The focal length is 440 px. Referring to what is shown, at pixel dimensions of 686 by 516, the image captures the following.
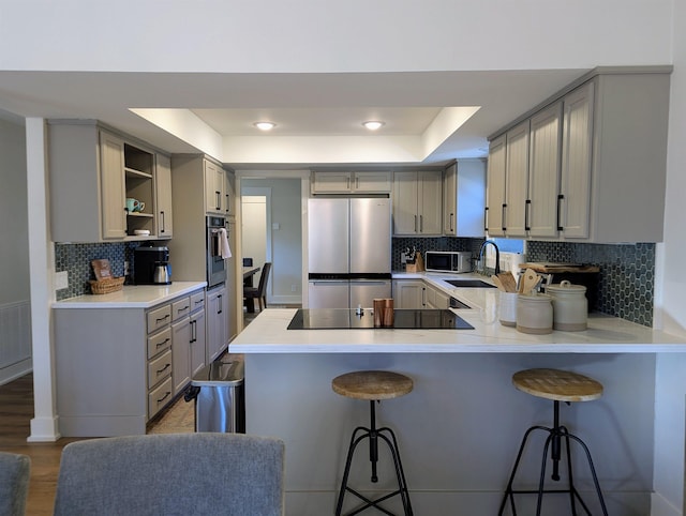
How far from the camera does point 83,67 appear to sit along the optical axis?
200 cm

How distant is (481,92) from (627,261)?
3.90 feet

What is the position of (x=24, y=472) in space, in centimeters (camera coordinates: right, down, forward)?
(-74, 50, 101)

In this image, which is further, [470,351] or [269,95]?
[269,95]

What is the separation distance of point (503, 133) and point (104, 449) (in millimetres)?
3114

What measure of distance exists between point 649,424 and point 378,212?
313 centimetres

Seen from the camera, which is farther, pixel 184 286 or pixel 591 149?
pixel 184 286

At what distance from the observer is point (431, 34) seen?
2004 mm

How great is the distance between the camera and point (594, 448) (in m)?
2.13

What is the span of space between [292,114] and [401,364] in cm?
246

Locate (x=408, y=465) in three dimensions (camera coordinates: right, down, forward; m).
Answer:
(0.33, 1.03, 2.16)

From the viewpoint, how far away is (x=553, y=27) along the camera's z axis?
6.53 ft

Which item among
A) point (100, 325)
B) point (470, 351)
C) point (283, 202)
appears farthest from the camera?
point (283, 202)

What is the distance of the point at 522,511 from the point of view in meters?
2.14

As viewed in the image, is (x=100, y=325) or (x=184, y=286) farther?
(x=184, y=286)

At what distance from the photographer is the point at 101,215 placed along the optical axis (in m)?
2.98

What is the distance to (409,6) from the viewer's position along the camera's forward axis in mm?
1991

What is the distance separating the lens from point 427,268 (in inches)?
199

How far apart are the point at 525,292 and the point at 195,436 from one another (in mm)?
1683

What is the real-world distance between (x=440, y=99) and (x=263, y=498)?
2.19 m

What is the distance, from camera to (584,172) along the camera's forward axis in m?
2.09

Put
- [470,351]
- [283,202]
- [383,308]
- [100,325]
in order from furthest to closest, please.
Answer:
[283,202] → [100,325] → [383,308] → [470,351]

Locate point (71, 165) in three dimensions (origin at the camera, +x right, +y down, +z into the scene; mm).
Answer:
(-1832, -625, 2934)
